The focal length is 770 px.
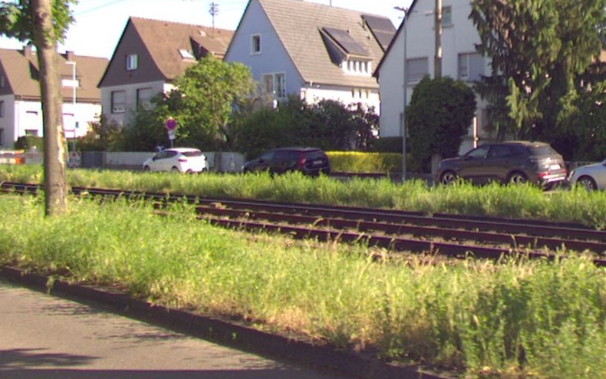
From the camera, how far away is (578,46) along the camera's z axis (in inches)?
1039

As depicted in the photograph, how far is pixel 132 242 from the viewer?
30.3 feet

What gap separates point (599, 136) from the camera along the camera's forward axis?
2512cm

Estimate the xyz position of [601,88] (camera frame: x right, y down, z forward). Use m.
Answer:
(10.52, -3.42, 25.67)

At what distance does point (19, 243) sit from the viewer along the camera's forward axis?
32.4 feet

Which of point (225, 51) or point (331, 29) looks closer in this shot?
point (331, 29)

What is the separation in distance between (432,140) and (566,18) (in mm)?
7125

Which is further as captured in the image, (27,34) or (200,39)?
(200,39)

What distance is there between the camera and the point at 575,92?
93.4 ft

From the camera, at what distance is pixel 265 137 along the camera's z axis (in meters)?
40.4

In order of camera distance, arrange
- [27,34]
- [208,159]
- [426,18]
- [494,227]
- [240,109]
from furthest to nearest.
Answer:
[240,109] → [208,159] → [426,18] → [494,227] → [27,34]

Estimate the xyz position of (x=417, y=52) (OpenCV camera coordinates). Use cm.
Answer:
(607, -697, 3943)

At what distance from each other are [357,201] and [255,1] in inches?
1342

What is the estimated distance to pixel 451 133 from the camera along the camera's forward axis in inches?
1207

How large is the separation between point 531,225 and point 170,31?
2120 inches

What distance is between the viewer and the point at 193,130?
45.4m

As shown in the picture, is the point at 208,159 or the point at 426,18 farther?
the point at 208,159

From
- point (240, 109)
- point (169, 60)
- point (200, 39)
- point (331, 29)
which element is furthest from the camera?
point (200, 39)

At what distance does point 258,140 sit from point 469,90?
13.2m

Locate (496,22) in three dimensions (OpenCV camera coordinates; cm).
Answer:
(777, -647, 2959)

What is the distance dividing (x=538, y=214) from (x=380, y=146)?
24190 millimetres

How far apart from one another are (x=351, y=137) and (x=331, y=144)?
5.08ft

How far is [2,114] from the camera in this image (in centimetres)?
8328
